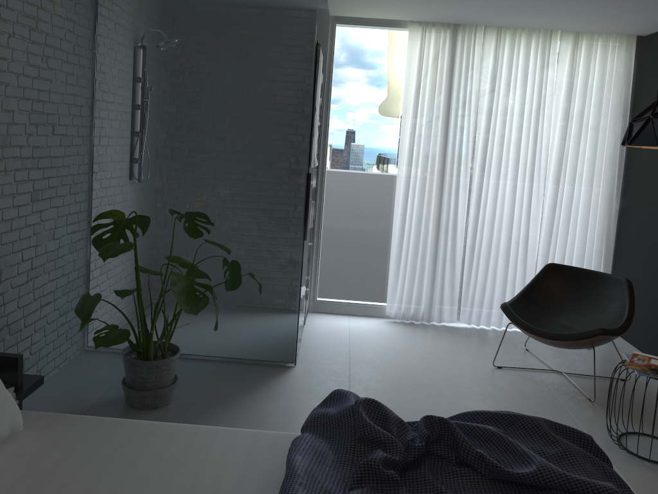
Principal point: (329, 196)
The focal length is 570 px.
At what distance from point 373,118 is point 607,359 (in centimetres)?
260

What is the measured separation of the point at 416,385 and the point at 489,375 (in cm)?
58

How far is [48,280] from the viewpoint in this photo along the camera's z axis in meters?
3.22

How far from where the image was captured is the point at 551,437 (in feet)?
5.75

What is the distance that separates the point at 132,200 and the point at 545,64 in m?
3.35

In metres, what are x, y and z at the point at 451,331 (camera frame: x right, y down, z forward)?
(1.01, 1.11, 4.67)

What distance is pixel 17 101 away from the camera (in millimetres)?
2790

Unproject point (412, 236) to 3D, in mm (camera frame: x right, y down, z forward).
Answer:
(704, 339, 4800)

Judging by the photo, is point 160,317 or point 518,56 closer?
point 160,317

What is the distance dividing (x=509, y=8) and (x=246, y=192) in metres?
2.21

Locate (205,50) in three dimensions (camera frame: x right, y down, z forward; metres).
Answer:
(-0.77, -0.91, 3.55)

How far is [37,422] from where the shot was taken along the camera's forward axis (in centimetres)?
199

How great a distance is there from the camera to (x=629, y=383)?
12.6ft

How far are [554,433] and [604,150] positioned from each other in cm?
340

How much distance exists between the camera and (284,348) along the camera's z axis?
3.72 metres

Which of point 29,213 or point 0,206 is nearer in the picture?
point 0,206

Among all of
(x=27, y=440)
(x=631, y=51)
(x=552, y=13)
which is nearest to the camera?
(x=27, y=440)

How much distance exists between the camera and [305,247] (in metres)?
3.84

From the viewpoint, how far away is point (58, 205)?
10.8 ft

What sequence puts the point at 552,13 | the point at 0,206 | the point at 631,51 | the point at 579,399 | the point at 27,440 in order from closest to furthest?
the point at 27,440
the point at 0,206
the point at 579,399
the point at 552,13
the point at 631,51

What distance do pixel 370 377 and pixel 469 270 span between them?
5.03 ft

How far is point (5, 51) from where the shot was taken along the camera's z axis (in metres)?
2.67
